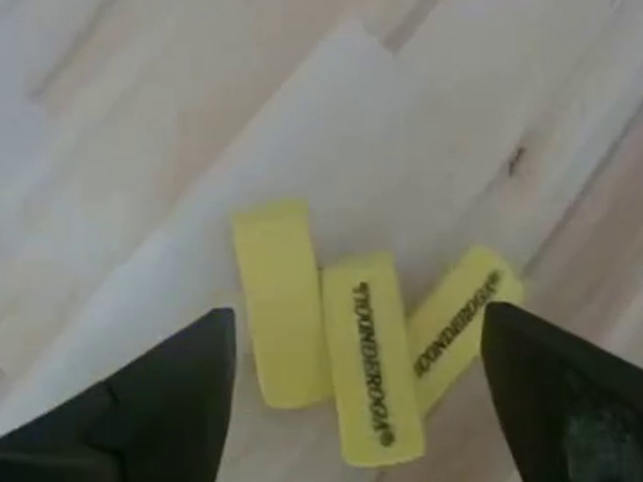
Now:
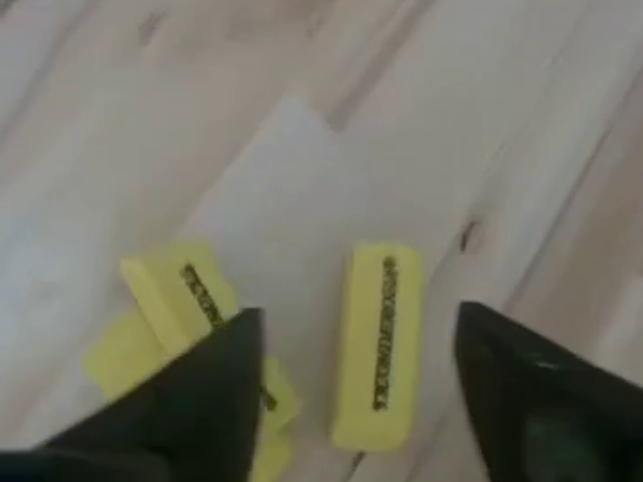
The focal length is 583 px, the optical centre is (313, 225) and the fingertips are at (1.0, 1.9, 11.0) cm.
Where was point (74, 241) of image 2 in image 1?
[139, 147]
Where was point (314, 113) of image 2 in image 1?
[370, 37]
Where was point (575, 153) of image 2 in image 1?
[632, 89]
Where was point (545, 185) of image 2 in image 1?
[598, 118]
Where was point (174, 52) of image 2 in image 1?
out of view
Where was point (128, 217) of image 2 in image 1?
[188, 128]
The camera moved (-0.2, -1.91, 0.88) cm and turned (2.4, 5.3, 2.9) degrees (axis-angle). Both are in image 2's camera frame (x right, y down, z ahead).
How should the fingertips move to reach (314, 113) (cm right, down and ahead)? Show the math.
Match in image 1: (370, 37)
Lens distortion: small
Corrected for the turn = (370, 37) rotated by (-2.4, -5.3, -2.9) degrees = (307, 63)
Parallax in y = 63 - 113 = -50 px
Pixels from centre = 63 - 225 = -162 px
Depth = (focal length * move down - pixels from centre * move ahead) / parallax = (583 * (-1.91) - (-162) * 0.88) / (-50) = (-1113.53 - (-142.56)) / (-50) = -970.97 / (-50) = 19.4 cm
Right of the camera = (x - centre x) * depth / focal length = (314 - 313) * 19.4 / 583 = 0.0 cm
Down from the camera = (y - centre y) * depth / focal length = (113 - 225) * 19.4 / 583 = -3.7 cm
From the fingertips = (right, down, depth) - fingertips = (0.0, -3.7, 19.4) - (1.0, 1.9, 11.0) = (-1.0, -5.6, 8.4) cm
Between the fingers? no
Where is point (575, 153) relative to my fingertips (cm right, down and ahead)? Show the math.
Match in image 1: (632, 89)
Lens distortion: small
Corrected for the turn = (632, 89) rotated by (-2.4, -5.3, -2.9) degrees = (556, 106)
Parallax in y = 106 - 153 = -47 px
Pixels from centre = 106 - 225 = -119 px
Depth = (focal length * move down - pixels from centre * move ahead) / parallax = (583 * (-1.91) - (-119) * 0.88) / (-47) = (-1113.53 - (-104.72)) / (-47) = -1008.81 / (-47) = 21.5 cm
Right of the camera = (x - centre x) * depth / focal length = (575 - 313) * 21.5 / 583 = 9.7 cm
Down from the camera = (y - centre y) * depth / focal length = (153 - 225) * 21.5 / 583 = -2.7 cm
From the fingertips = (right, down, depth) - fingertips = (9.7, -2.7, 21.5) - (1.0, 1.9, 11.0) = (8.7, -4.6, 10.5) cm
Between the fingers? no
